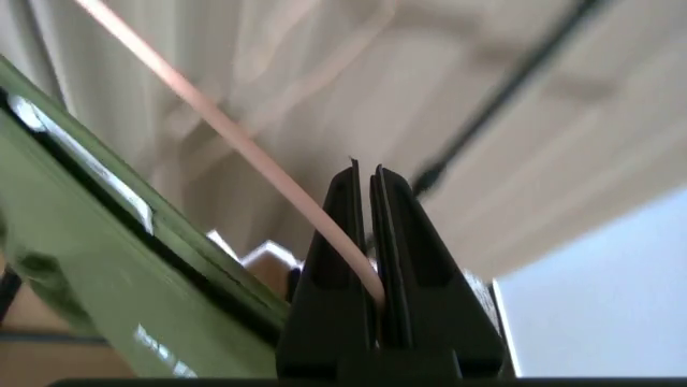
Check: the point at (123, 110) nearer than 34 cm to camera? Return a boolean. false
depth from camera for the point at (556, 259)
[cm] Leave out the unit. 106.6
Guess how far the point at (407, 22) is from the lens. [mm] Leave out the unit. 586
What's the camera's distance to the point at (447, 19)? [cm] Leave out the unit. 58.6
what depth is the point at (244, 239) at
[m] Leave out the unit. 1.232
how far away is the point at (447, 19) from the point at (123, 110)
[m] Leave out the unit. 0.657
